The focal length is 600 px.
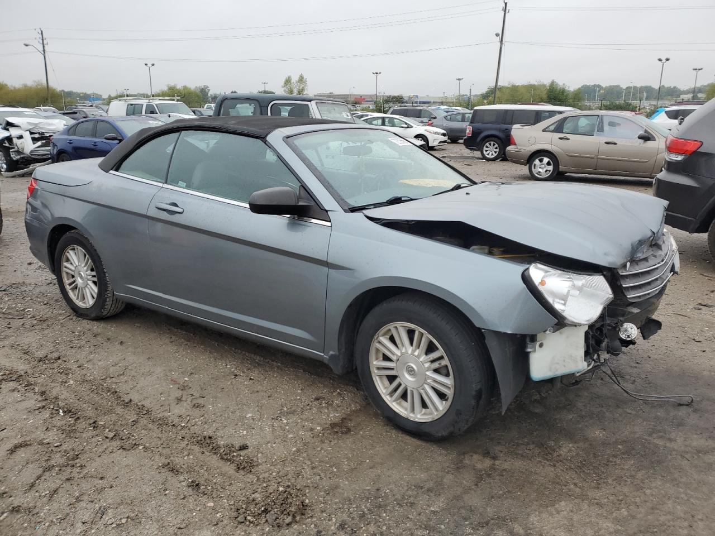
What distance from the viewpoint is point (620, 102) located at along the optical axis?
229 ft

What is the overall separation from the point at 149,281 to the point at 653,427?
10.9 ft

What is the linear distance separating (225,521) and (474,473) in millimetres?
1192

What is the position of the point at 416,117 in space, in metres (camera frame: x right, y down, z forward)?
(3.19, -8.07, 32.09)

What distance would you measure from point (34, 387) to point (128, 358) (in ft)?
2.05

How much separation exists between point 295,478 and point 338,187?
1.64 metres

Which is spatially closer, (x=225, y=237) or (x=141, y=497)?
(x=141, y=497)

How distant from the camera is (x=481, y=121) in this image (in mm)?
19406

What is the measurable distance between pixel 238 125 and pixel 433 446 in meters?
2.38

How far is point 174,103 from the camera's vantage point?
20750mm

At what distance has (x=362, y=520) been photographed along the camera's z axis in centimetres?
259

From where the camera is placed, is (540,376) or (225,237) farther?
(225,237)

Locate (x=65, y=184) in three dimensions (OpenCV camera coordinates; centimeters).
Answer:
(-232, -66, 476)

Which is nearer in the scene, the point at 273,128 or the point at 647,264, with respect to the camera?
the point at 647,264

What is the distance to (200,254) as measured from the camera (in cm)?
385

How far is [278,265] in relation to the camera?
348 centimetres

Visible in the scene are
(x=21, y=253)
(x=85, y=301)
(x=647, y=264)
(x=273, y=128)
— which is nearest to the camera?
(x=647, y=264)

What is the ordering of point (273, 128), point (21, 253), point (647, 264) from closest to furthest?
point (647, 264), point (273, 128), point (21, 253)

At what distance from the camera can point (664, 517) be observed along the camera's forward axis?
8.36 feet

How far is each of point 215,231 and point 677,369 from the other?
317cm

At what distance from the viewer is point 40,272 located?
6.62 m

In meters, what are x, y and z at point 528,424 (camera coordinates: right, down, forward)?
(0.96, 0.88, 3.35)

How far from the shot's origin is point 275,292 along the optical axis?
3529 mm
